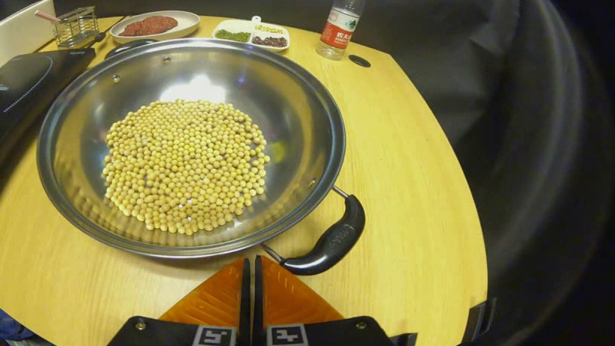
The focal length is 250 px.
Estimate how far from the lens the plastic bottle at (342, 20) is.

approx. 37.3 centimetres

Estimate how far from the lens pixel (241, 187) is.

approx. 20.2 centimetres

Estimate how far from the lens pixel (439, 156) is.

approx. 35.4 centimetres

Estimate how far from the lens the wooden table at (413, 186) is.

approx. 29.2 centimetres

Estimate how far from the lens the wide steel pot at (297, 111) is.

approx. 23.0 centimetres

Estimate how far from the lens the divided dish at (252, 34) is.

approx. 42.1 centimetres

